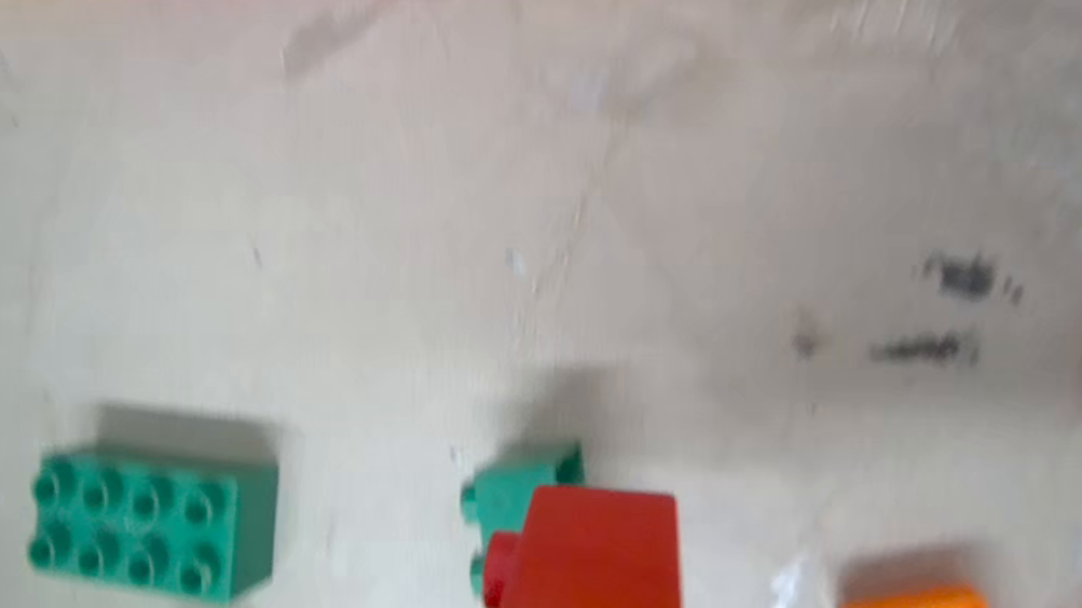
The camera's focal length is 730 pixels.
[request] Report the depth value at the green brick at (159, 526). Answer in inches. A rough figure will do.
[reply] 8
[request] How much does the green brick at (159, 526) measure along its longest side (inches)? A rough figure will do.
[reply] 3
